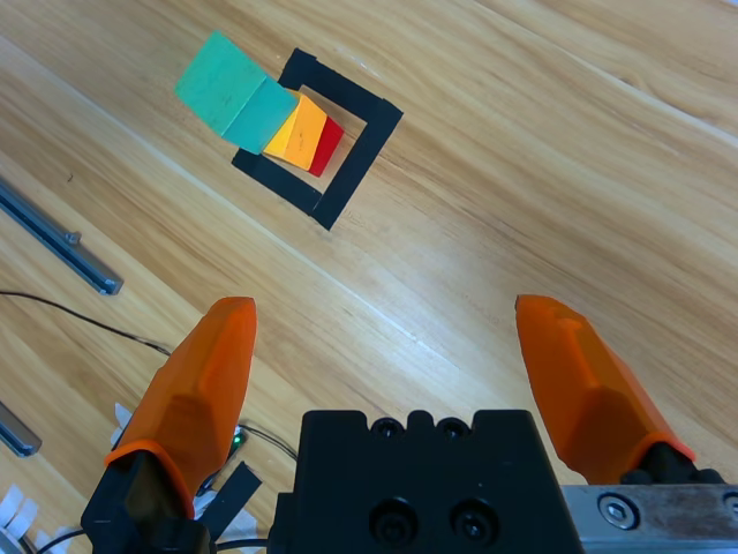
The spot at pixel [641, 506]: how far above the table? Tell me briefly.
The spot at pixel [641, 506] is 9.7 in above the table.
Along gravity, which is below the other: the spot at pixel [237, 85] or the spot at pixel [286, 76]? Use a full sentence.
Of the spot at pixel [237, 85] and the spot at pixel [286, 76], the spot at pixel [286, 76] is lower.
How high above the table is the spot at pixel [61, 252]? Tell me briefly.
The spot at pixel [61, 252] is 0.6 in above the table.
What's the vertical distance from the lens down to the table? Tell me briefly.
The camera is 12.9 in above the table.
